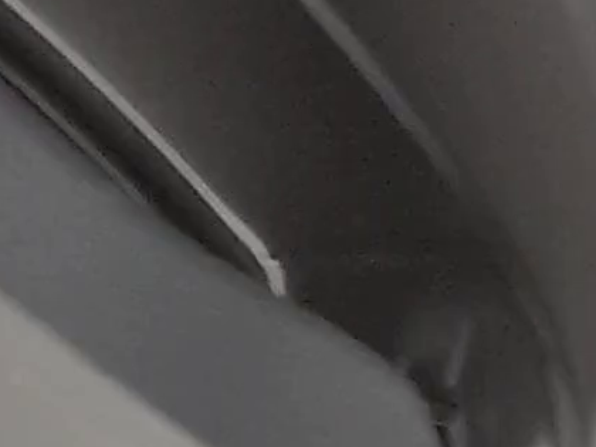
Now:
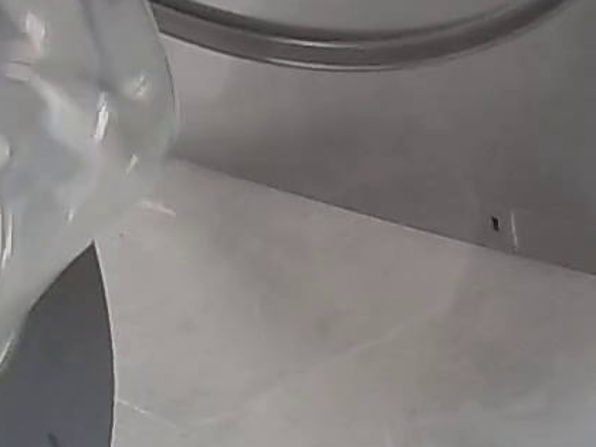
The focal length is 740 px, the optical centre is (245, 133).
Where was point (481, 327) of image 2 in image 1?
out of view
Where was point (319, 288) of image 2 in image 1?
out of view
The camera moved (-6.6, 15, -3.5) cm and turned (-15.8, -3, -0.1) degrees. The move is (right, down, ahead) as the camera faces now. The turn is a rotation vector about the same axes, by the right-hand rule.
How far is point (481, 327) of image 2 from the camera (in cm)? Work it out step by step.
Same point in image 1: out of view, so can't triangulate
Depth ≈ 55.8 cm
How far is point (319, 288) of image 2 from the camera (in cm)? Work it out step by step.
Same point in image 1: out of view, so can't triangulate
Depth ≈ 62.3 cm
